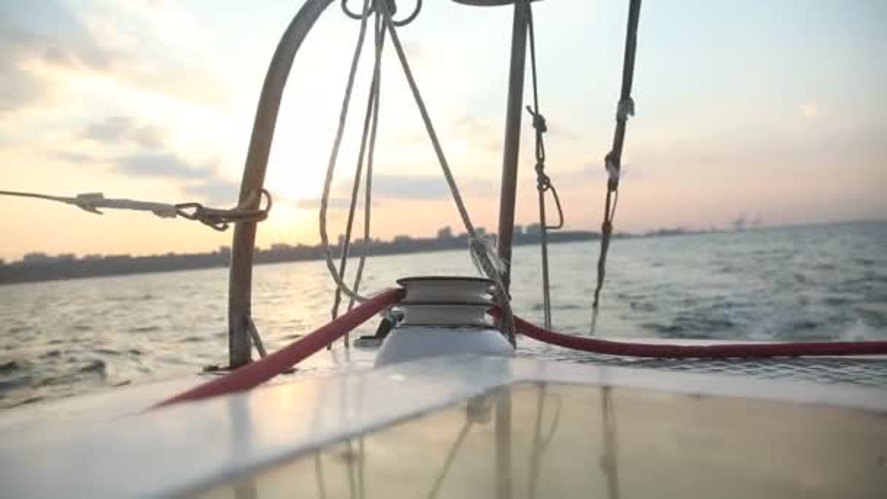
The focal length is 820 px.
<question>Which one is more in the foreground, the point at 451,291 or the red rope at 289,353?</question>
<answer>The red rope at 289,353.</answer>
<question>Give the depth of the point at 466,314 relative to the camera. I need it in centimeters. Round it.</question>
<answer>About 93 cm.</answer>
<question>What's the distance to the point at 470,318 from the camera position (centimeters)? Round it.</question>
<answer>About 92 cm.</answer>
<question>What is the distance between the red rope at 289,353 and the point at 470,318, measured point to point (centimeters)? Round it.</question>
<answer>About 26 cm.</answer>
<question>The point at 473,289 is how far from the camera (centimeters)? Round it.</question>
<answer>About 94 cm.</answer>
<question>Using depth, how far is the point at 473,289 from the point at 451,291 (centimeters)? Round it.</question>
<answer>About 3 cm.</answer>
